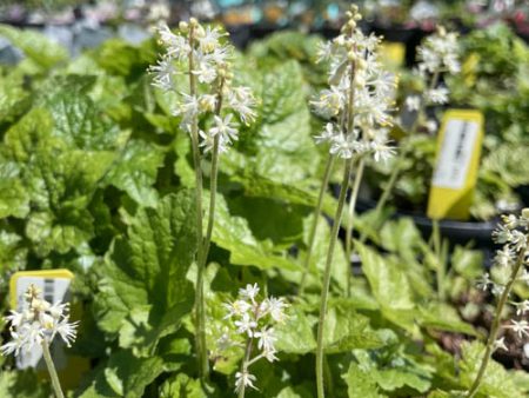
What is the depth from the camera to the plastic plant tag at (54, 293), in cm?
27.8
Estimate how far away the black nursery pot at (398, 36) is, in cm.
112.9
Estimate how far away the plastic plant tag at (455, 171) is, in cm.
46.9
